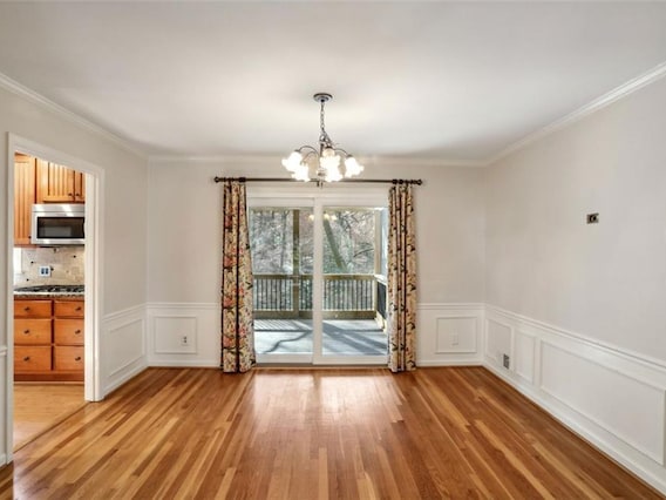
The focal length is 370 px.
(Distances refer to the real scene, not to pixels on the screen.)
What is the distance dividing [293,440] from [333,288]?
224cm

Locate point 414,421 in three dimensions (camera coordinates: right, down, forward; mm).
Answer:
(725, 1526, 3277)

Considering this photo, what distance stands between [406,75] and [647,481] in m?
3.12

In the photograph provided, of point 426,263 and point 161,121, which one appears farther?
point 426,263

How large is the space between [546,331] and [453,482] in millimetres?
1831

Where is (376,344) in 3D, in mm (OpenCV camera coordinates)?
(593, 1269, 4963)

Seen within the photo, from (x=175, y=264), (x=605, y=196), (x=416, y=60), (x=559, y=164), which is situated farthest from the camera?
(x=175, y=264)

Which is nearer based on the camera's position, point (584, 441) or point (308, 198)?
point (584, 441)

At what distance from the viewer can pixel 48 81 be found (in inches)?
103

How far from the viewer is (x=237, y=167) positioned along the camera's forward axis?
187 inches

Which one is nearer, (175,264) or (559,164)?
(559,164)

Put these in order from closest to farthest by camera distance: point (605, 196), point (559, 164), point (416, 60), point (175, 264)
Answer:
1. point (416, 60)
2. point (605, 196)
3. point (559, 164)
4. point (175, 264)

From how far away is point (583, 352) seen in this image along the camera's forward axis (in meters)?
3.02

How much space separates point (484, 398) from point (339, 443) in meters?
1.75

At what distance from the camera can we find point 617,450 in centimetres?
266

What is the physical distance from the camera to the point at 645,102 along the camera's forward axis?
2477mm

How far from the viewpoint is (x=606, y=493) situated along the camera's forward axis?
7.59ft

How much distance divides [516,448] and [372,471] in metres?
1.17

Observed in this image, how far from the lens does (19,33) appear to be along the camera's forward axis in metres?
2.02

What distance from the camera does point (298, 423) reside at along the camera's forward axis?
3255mm

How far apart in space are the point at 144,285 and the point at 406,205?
3.48m

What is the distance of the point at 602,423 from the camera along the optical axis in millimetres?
2806

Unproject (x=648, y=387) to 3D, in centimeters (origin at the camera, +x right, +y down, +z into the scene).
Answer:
(208, 91, 241)
